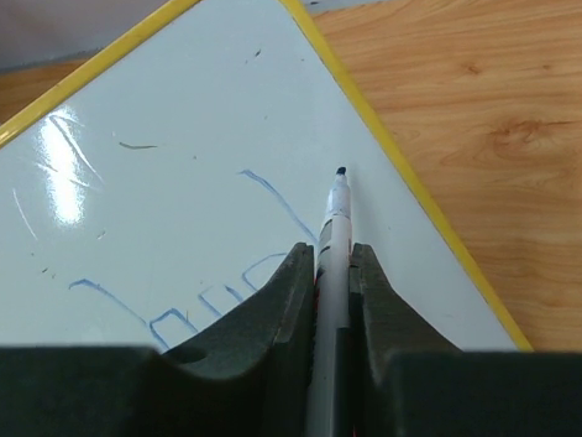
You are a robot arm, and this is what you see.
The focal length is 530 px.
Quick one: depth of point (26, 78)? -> 71 cm
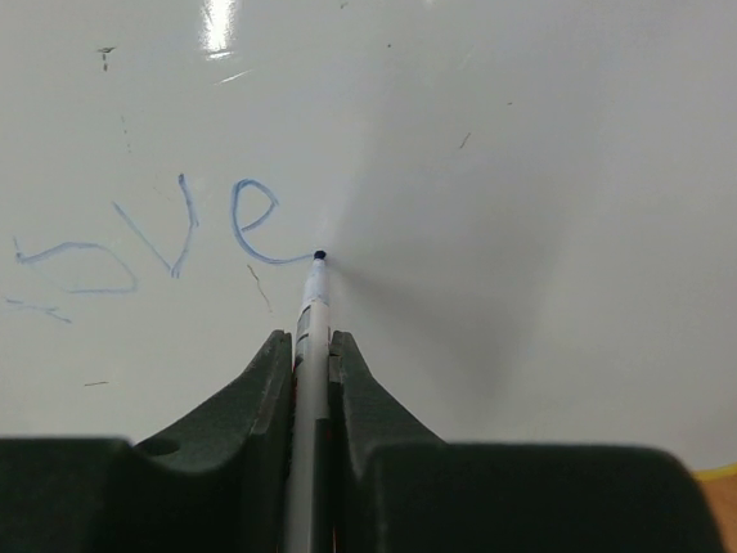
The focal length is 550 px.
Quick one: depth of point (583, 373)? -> 21 cm
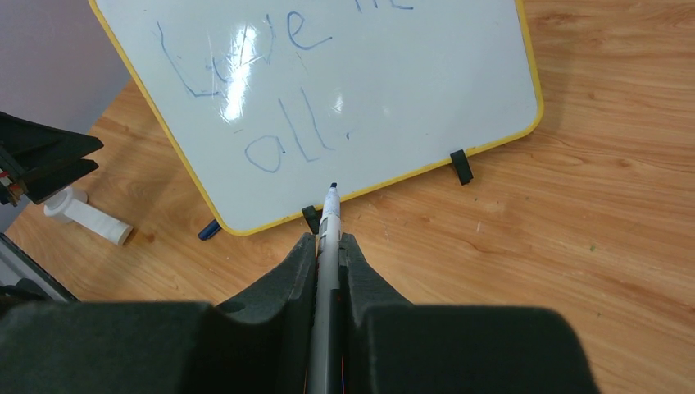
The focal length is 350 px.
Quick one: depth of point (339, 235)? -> 14 cm
